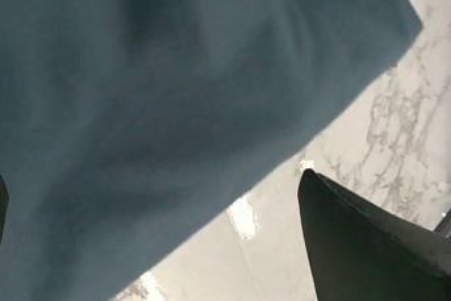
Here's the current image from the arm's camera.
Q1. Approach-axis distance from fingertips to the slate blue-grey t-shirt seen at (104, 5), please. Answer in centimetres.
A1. 5.8 centimeters

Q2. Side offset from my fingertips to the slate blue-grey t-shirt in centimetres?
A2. Left by 1.5 centimeters

